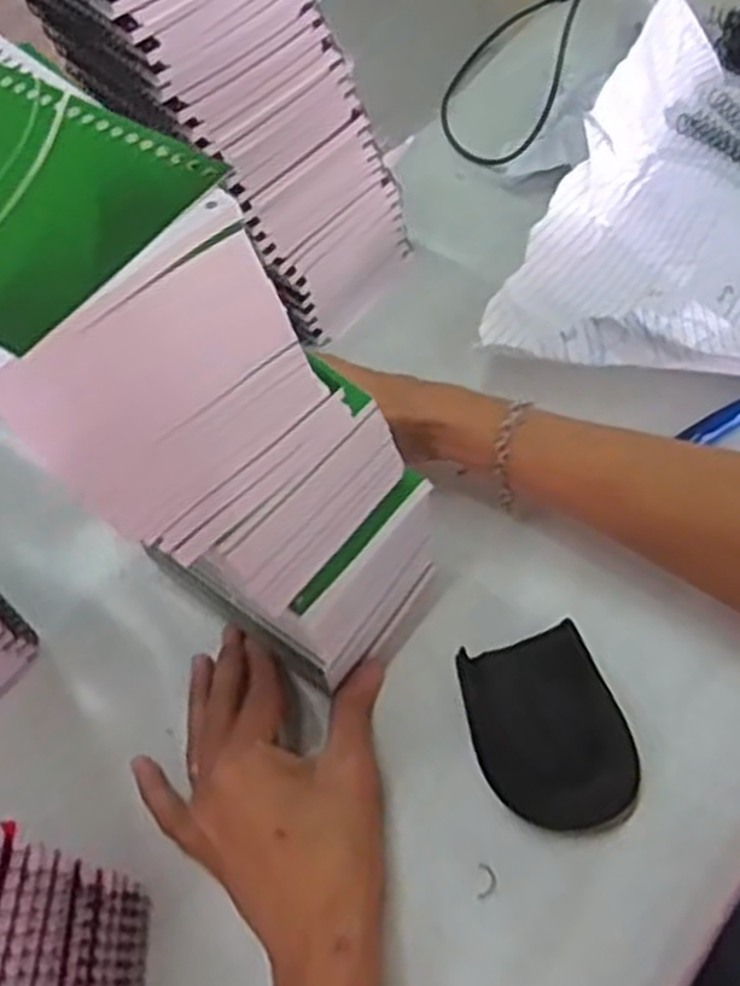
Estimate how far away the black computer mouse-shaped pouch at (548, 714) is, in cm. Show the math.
Edge pixels: (524, 639), (583, 836)
Real size ≈ 9.4 cm
Size in pixels = sqrt((583 - 524)^2 + (836 - 639)^2) = 206 px
Focal length ≈ 960 px
Distance = focal length * real size / size in pixels = 960 * 9.4 / 206 = 43.8 cm
